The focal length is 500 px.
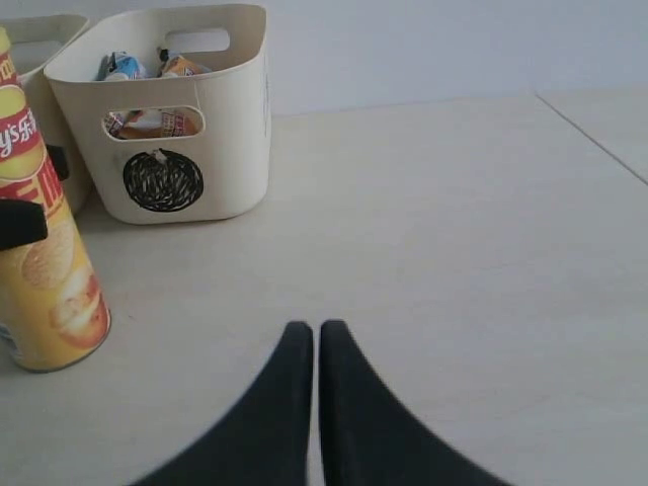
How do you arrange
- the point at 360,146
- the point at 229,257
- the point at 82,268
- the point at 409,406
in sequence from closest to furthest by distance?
1. the point at 409,406
2. the point at 82,268
3. the point at 229,257
4. the point at 360,146

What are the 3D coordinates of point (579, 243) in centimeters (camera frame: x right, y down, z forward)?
(21.4, 1.8, 41.9)

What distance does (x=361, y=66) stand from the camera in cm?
64.4

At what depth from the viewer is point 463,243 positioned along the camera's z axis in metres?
0.427

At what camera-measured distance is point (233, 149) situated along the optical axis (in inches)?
16.88

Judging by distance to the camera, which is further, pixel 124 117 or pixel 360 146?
pixel 360 146

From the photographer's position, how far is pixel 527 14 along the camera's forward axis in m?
0.625

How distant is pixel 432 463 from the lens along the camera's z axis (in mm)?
64

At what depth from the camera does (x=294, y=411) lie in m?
0.078

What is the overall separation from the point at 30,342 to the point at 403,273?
0.269 m

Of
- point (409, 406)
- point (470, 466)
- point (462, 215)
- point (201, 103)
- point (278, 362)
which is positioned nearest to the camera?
point (470, 466)

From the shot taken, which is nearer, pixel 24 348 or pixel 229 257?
pixel 24 348

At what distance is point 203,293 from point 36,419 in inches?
5.24

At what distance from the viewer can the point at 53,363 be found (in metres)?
0.338

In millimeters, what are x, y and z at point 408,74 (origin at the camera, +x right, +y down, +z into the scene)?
(113, -193, 656)

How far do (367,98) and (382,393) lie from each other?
0.619 m

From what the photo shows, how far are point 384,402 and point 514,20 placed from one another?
655 millimetres

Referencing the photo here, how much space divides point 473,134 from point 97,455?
49.6 cm

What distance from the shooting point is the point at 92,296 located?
1.144ft

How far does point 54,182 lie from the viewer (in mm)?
305

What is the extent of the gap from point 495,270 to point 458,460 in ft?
1.152

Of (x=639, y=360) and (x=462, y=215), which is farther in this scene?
(x=462, y=215)

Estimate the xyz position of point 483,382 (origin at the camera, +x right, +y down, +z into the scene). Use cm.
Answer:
(10.0, 10.0, 31.2)
